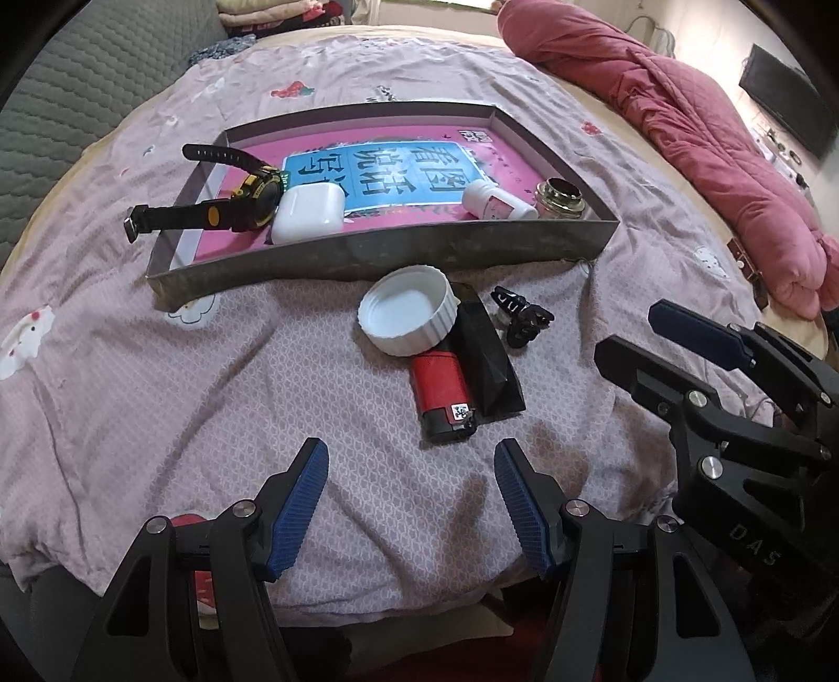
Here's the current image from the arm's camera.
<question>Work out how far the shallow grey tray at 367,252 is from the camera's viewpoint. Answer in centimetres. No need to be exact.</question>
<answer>16</answer>
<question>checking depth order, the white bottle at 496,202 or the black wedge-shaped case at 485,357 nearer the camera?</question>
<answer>black wedge-shaped case</answer>
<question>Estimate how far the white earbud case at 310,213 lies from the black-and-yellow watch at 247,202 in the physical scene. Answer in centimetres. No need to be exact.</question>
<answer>4</answer>
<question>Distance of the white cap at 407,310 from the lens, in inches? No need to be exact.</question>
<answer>6</answer>
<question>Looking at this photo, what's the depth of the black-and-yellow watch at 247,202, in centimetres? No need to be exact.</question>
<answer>16</answer>
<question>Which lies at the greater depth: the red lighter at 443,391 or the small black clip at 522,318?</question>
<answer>small black clip</answer>
